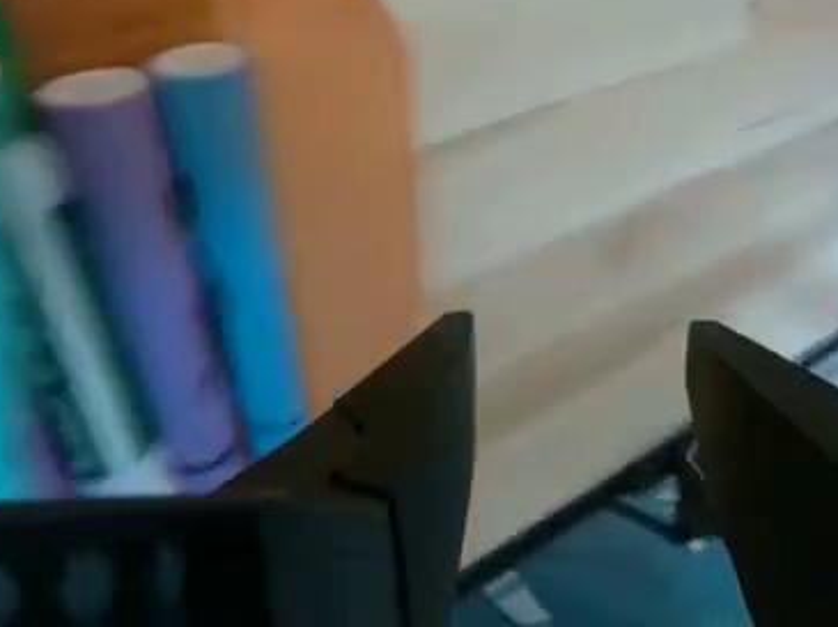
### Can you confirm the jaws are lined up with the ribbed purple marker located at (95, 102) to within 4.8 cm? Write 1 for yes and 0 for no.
0

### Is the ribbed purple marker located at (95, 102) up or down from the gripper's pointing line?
up

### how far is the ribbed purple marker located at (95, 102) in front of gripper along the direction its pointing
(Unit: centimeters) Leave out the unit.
2.4

